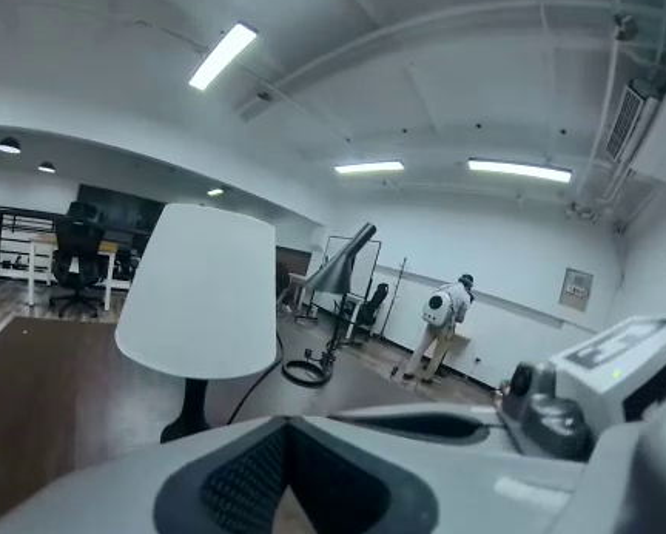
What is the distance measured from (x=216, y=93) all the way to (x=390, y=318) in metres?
4.76

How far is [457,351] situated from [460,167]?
290.2cm

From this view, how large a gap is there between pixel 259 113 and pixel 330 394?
4.06 m

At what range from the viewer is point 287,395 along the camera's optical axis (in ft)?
1.66

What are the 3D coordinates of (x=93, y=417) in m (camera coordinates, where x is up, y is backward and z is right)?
(-0.232, -0.198, -0.372)

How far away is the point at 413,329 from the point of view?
400.7 cm

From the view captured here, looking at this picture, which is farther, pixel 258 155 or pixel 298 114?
pixel 258 155

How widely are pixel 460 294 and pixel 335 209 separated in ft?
11.18

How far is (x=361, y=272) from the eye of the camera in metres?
3.58

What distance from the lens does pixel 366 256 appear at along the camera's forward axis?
357.0 cm

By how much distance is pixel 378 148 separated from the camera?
12.442 feet

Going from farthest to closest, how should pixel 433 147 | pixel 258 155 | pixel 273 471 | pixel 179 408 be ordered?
pixel 258 155 > pixel 433 147 > pixel 179 408 > pixel 273 471

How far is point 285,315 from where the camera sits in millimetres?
4110

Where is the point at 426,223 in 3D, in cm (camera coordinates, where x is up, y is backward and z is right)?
(80.4, -422.7, 168.0)

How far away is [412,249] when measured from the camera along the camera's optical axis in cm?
429.2

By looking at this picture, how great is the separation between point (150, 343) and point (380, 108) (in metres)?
3.67

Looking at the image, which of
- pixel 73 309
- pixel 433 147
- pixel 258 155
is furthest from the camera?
pixel 258 155

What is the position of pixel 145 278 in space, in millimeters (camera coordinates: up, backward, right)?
(-6, -191, -190)

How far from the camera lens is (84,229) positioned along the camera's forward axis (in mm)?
1426

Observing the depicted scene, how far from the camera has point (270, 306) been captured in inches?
10.80

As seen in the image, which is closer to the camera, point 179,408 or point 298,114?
point 179,408

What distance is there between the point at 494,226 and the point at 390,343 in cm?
265.6

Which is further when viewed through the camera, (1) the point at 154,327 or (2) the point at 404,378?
(2) the point at 404,378
